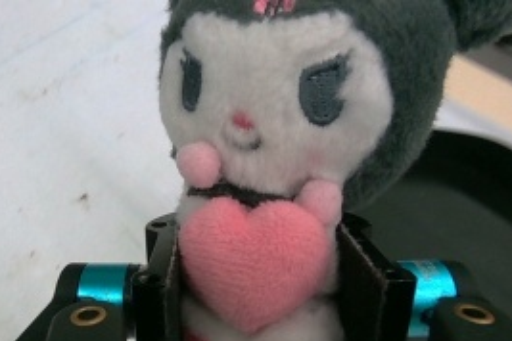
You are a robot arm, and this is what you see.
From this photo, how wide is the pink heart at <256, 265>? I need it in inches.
1.1 inches
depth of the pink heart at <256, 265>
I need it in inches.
3.2 inches
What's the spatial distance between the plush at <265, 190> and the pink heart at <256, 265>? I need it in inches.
0.6 inches
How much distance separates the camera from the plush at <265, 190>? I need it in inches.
3.4 inches
